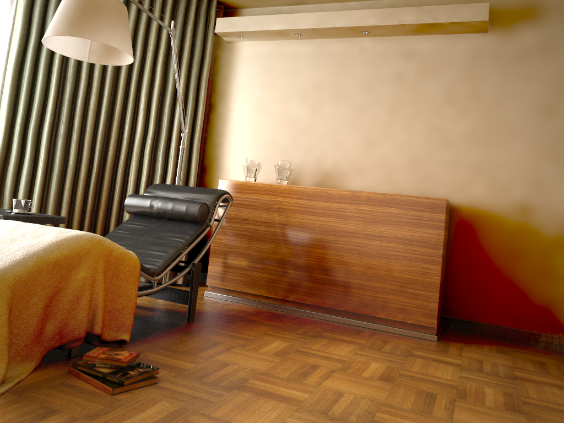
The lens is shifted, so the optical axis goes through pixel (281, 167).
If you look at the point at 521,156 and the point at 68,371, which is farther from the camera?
the point at 521,156

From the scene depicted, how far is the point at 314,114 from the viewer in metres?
4.01

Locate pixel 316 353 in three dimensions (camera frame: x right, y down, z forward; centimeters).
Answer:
(18, 95, 249)

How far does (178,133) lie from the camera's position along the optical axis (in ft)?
13.3

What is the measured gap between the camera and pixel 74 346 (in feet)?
6.54

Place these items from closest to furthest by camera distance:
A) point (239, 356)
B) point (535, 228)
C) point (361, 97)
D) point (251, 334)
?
point (239, 356) < point (251, 334) < point (535, 228) < point (361, 97)

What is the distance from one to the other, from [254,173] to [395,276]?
1.32 metres

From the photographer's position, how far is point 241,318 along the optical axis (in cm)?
308

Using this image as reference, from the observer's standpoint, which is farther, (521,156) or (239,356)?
(521,156)

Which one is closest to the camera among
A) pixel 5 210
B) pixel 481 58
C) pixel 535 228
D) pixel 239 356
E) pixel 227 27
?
pixel 239 356

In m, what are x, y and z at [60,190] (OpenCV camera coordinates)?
(-1.70, 0.18, 3.74)

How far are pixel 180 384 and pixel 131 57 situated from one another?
1.69 meters

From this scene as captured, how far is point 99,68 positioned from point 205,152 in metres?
1.12

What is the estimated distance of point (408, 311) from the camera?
3.12m

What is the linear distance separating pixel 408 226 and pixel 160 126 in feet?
7.12

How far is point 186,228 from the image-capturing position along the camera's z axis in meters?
2.95

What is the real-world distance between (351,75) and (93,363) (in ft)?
9.43

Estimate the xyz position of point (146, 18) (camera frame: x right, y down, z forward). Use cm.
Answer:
(-112, -123, 401)

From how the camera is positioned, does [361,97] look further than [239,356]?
Yes

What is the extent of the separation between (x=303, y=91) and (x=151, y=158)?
4.52 ft

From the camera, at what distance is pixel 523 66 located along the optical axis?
11.3 ft

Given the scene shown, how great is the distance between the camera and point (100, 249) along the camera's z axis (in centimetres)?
213

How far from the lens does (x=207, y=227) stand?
9.87ft
